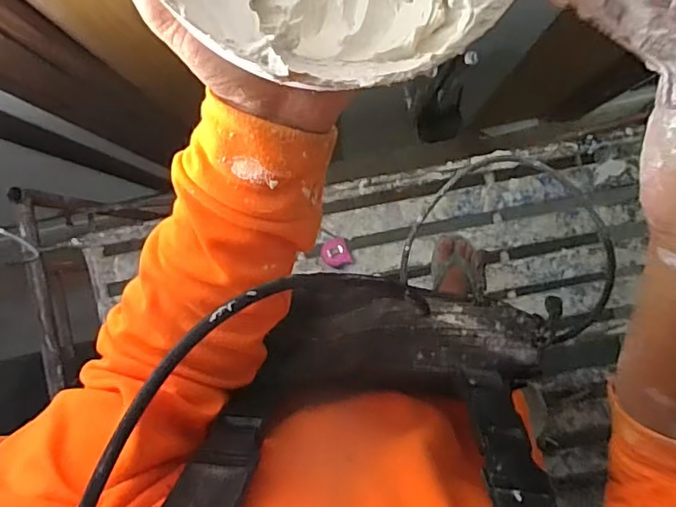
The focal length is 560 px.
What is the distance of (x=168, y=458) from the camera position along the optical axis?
11.99 inches

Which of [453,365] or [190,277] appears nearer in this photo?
[190,277]

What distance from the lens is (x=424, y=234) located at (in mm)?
1362

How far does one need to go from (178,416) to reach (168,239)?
0.344 ft

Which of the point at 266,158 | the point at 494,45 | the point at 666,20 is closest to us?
the point at 666,20

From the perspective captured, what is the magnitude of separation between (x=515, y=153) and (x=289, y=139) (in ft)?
3.877

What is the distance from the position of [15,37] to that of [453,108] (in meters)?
1.549

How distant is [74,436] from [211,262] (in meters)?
0.114

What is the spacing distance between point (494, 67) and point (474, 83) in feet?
0.378

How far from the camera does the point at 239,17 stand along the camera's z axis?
23.7 cm

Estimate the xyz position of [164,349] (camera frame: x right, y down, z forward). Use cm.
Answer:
(-10.4, 5.7, 33.8)

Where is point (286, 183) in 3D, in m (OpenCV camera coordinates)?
(-0.026, -0.036, 0.291)

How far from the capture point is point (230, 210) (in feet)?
0.970

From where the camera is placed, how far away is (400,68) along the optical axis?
22.0 cm

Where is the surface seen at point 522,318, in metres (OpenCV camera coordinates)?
(0.136, 0.048, 0.414)

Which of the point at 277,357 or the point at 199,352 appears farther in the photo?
the point at 277,357

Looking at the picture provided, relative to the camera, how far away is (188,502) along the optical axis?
0.278 metres

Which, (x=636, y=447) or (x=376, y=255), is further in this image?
(x=376, y=255)

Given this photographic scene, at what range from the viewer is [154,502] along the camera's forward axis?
0.898ft

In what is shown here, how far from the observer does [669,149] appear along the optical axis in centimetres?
23.6

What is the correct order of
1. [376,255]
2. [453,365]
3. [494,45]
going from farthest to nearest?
1. [494,45]
2. [376,255]
3. [453,365]

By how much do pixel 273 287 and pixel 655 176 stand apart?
0.168m

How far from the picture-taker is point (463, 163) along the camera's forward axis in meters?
1.342
